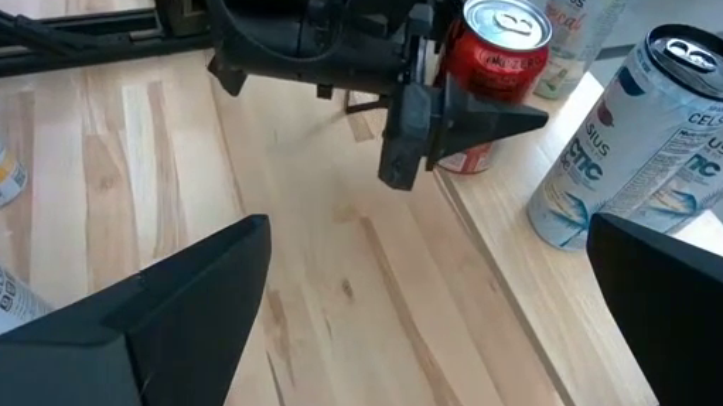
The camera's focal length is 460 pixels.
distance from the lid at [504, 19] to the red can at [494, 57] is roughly 2.8cm
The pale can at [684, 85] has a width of 5.4cm.
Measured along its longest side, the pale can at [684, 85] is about 15.9cm.
